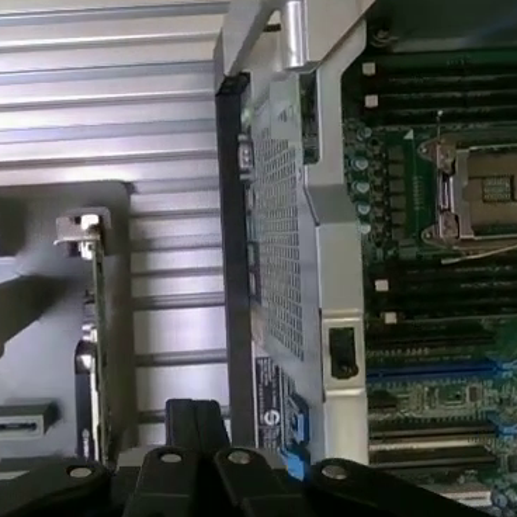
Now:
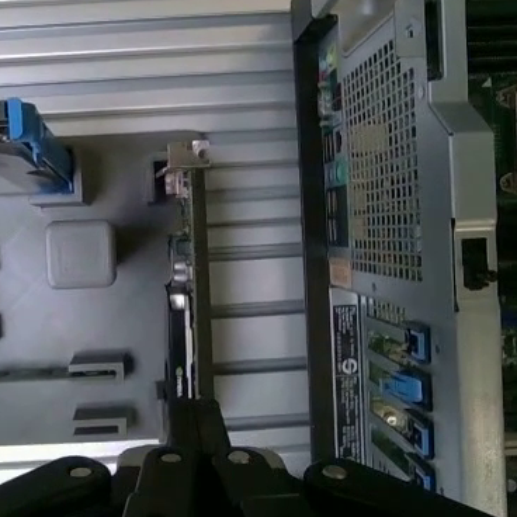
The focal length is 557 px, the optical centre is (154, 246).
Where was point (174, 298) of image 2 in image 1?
[82, 359]
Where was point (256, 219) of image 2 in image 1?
[182, 268]
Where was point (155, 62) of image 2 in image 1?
[80, 111]
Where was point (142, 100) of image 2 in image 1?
[67, 149]
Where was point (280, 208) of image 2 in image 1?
[206, 257]
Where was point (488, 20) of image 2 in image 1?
[410, 72]
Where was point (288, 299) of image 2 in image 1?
[213, 349]
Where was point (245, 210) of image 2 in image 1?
[171, 258]
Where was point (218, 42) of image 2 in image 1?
[143, 92]
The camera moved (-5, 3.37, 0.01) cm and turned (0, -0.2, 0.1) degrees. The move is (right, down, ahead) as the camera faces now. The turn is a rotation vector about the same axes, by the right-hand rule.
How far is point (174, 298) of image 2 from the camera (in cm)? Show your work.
In image 1: (82, 359)
Lens distortion: small
Corrected for the turn = (82, 359) rotated by (0, 0.2, -0.1) degrees = (84, 359)
Parallax in x = 84 - 174 = -90 px
Pixels from centre = 84 - 154 = -70 px
Depth = (focal length × move right - pixels from centre × move ahead) / parallax = (557 × (-5) - (-70) × 0.01) / (-90) = (-2785 - (-0.7)) / (-90) = -2784.3 / (-90) = 30.9 cm
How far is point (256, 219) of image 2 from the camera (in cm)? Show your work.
In image 1: (182, 268)
Lens distortion: small
Corrected for the turn = (182, 268) rotated by (0, 0.2, -0.1) degrees = (184, 268)
Parallax in x = 184 - 256 = -72 px
Pixels from centre = 184 - 154 = 30 px
Depth = (focal length × move right - pixels from centre × move ahead) / parallax = (557 × (-5) - 30 × 0.01) / (-72) = (-2785 - 0.3) / (-72) = -2785.3 / (-72) = 38.7 cm
